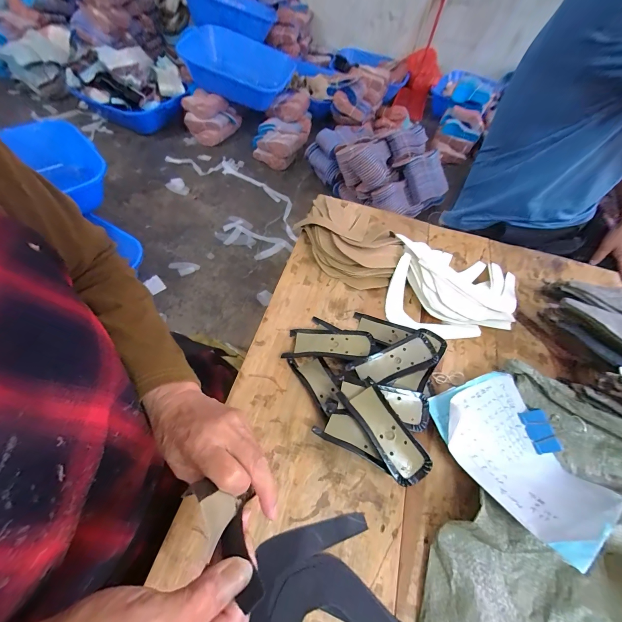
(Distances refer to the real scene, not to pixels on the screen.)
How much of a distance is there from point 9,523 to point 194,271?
1283 millimetres

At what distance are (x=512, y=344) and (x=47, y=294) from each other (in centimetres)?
56.6

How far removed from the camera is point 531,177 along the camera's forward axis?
0.672 metres

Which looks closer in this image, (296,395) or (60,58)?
(296,395)

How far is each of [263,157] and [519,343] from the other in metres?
1.738

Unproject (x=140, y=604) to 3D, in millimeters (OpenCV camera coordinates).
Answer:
(-95, 163, 161)

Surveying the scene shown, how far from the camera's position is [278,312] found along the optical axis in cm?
44.2

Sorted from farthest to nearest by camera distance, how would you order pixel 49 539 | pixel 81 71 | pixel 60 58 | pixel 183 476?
pixel 60 58, pixel 81 71, pixel 183 476, pixel 49 539

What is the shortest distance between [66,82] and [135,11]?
0.655 metres

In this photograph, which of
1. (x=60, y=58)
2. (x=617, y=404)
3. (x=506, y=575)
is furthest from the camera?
(x=60, y=58)

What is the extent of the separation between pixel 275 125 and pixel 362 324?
1.788m

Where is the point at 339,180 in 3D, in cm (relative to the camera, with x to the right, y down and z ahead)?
(16.0, -73.9, 164.7)

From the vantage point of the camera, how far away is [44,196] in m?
0.237

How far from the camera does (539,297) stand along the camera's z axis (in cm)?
51.6

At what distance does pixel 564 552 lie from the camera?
10.18 inches

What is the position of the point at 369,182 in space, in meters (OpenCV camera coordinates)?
(0.304, -0.668, 1.513)

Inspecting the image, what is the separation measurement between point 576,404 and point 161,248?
4.932ft

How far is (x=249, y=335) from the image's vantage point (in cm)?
120.0

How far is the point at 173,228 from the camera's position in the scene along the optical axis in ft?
4.761

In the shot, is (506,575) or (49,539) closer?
(49,539)

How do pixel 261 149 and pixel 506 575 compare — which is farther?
pixel 261 149

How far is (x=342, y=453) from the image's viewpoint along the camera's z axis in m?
0.350

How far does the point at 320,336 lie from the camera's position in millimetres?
406
